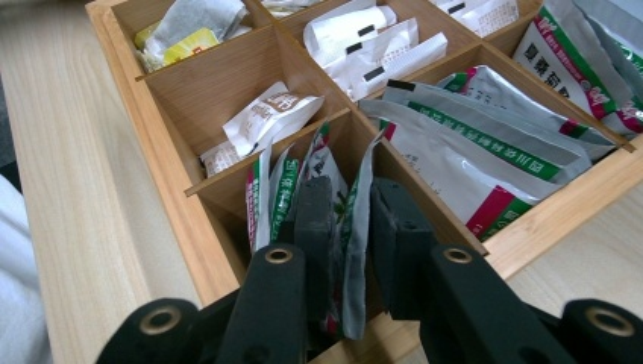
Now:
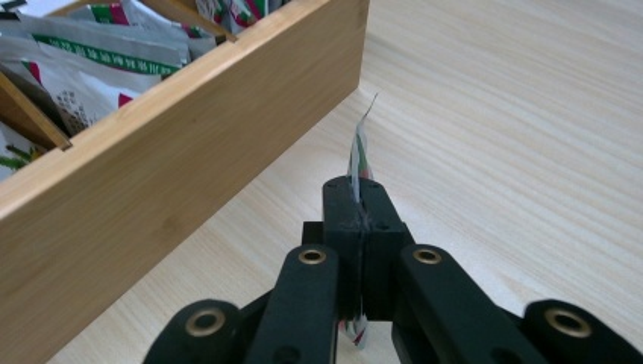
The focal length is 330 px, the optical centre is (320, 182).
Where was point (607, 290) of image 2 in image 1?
out of view
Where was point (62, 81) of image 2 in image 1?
[413, 145]
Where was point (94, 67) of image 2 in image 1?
[480, 154]
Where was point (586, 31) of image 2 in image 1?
out of view
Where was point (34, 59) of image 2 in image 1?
[396, 122]
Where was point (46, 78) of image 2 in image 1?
[398, 139]
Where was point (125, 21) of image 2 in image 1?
[470, 88]
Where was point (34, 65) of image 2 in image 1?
[391, 126]
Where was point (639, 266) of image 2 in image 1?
out of view
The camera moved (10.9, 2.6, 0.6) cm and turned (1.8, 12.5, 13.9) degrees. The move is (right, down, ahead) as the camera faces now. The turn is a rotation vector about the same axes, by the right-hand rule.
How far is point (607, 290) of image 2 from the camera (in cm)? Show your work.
In image 1: out of view, so can't triangulate
Depth by eye ≈ 15.2 cm
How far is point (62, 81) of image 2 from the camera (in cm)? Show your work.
In image 1: (413, 145)
Lens distortion: small
Corrected for the turn = (413, 145) rotated by (-1.8, -12.5, -13.9) degrees = (329, 145)
Disparity in x = 329 - 62 = 267 px
Pixels from centre = 329 - 320 = 9 px
Depth = (focal length · move right - pixels from centre · move ahead) / disparity = (330 · 10.9 - 9 · 0.6) / 267 = (3597 - 5.4) / 267 = 3591.6 / 267 = 13.5 cm
